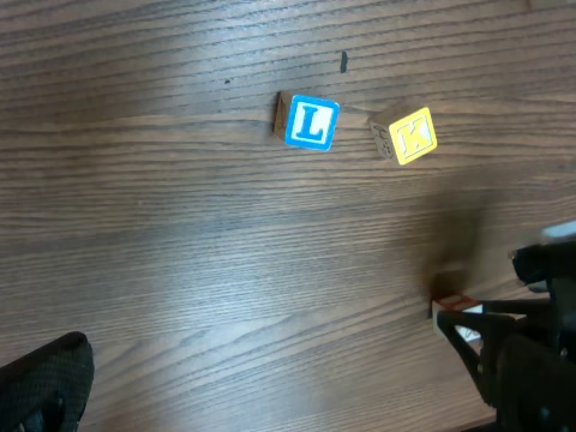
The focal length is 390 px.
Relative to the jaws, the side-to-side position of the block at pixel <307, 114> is 0.011 meters right.
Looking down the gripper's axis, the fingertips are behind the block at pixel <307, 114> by 0.165 meters.
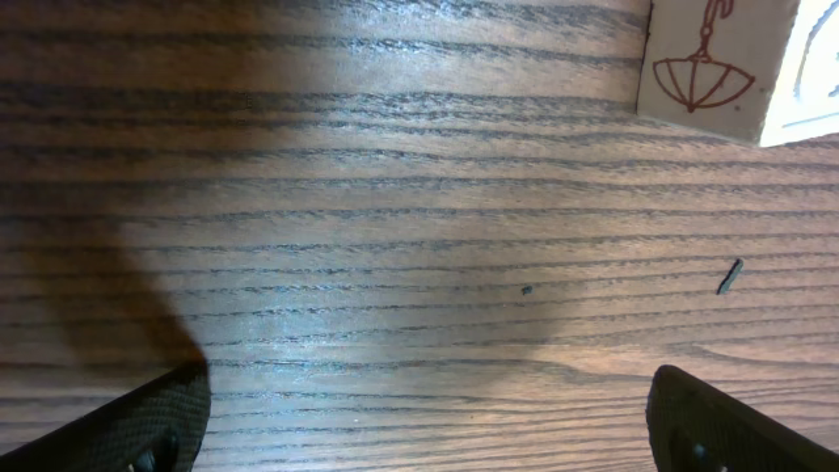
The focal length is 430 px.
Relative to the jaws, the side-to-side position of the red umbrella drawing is 0.055 meters right.
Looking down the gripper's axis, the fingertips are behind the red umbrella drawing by 0.015 meters.
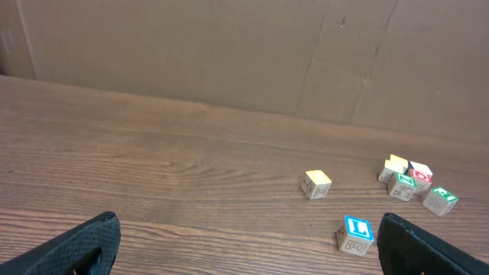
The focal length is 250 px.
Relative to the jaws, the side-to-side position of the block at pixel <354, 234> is 0.127 meters right.
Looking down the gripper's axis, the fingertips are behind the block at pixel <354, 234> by 0.138 meters.
